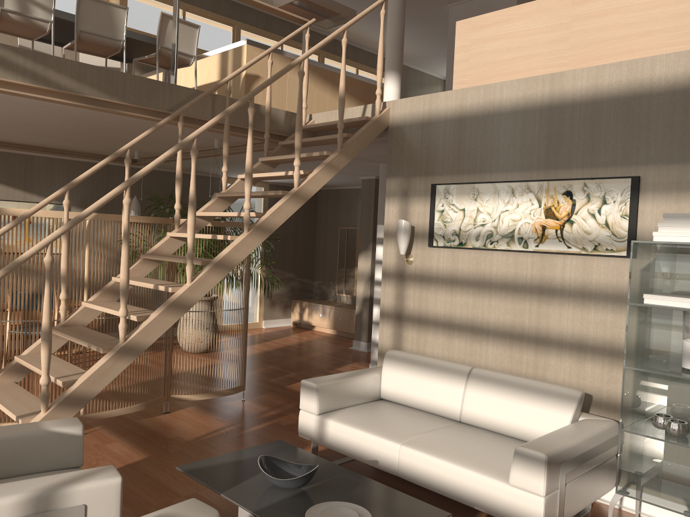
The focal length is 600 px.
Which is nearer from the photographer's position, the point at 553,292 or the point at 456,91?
the point at 553,292

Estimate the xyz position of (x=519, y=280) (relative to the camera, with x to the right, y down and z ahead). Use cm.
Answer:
(120, 15, 411)

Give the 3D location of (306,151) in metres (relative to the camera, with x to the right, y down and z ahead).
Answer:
(-0.39, -1.08, 6.06)

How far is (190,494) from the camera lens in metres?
3.50

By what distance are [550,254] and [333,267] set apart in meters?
6.46

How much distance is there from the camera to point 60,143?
6830 millimetres

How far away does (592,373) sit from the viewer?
3.75m

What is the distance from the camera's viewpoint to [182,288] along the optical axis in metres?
3.75

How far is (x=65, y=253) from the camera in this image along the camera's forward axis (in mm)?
4097

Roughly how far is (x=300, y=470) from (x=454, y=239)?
7.08 feet

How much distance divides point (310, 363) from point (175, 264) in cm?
277

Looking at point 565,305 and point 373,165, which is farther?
point 373,165

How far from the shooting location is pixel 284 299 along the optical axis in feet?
33.3

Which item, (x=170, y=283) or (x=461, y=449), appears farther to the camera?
(x=170, y=283)

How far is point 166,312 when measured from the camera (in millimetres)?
3628

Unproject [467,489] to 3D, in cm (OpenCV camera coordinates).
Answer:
(63, 119, 309)

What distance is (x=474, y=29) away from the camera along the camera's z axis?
462cm

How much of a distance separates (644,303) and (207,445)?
3.04 m

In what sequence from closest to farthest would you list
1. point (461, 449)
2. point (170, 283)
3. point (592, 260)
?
point (461, 449) → point (592, 260) → point (170, 283)

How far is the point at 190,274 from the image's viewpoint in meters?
3.75

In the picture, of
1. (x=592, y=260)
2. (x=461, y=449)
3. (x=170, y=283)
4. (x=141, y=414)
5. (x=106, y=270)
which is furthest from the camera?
(x=141, y=414)

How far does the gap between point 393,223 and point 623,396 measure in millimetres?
2373

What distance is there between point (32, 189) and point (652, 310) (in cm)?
687
